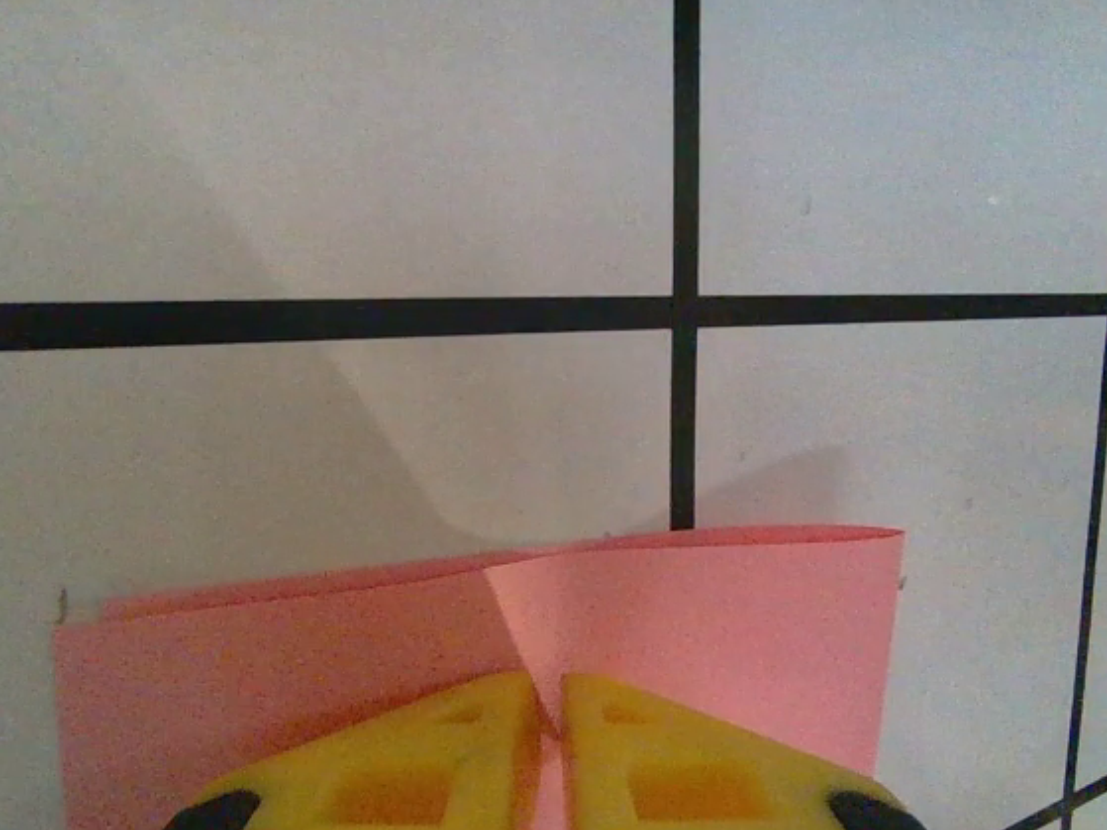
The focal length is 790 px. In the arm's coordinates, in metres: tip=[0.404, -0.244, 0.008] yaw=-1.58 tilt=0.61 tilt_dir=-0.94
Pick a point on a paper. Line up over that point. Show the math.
Paper: pixel (729, 619)
Spot straight below the gripper: (538, 709)
Offset right in the picture: about 0.027 m
Offset up in the picture: about 0.007 m
Picture right, in the arm's axes = (cos(yaw), sin(yaw)) = (cos(-1.58), sin(-1.58)) = (-0.009, -1.000)
Picture up, in the arm's axes = (-sin(yaw), cos(yaw)) = (1.000, -0.009)
Move = offset right * picture right + offset up * picture up = 0.027 * (-0.009, -1.000) + 0.007 * (1.000, -0.009) = (0.007, -0.027) m
Target = tip + move = (0.404, -0.244) + (0.007, -0.027) = (0.411, -0.271) m
Distance to move = sqrt(0.007^2 + (-0.027)^2) = 0.028 m
Lined up before the move (within 0.02 m)? 0.028 >= 0.02, so no
